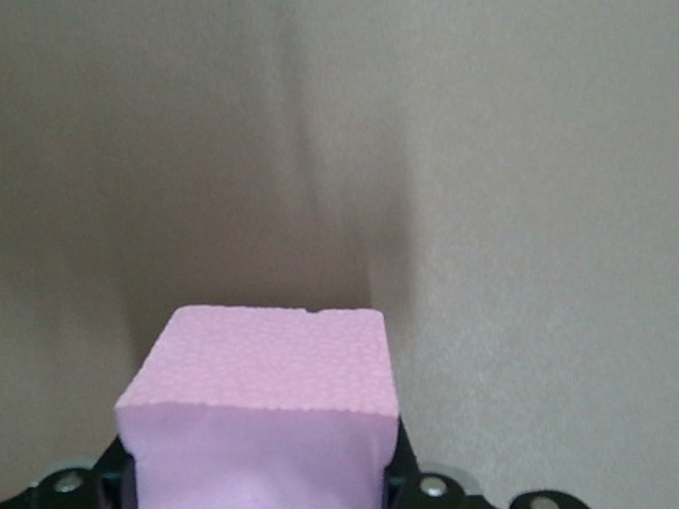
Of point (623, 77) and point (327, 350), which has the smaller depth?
Point (327, 350).

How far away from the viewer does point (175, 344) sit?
About 0.149 m.

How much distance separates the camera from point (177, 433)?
About 0.124 m.

